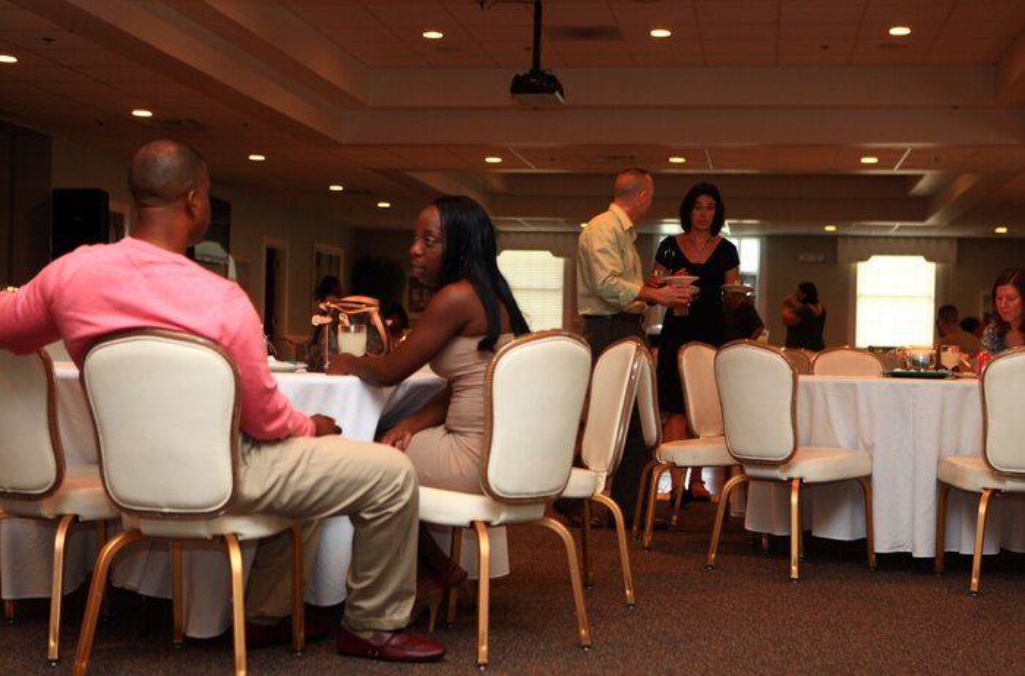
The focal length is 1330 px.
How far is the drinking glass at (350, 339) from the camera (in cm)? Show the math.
Opposite edges: (354, 325), (354, 356)
Physical span ≈ 9.7 cm
Span in pixels = 356 − 325 = 31 px
Depth = focal length × physical span / span in pixels = 1330 × 9.7 / 31 = 416.2 cm
